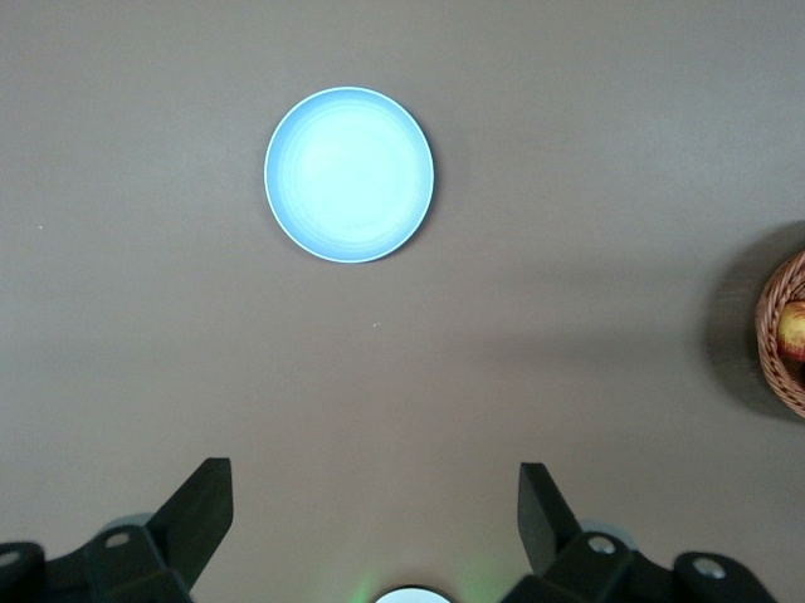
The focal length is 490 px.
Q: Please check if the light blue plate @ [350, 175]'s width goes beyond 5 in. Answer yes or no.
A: yes
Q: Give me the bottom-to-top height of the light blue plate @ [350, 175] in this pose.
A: 0.8 in
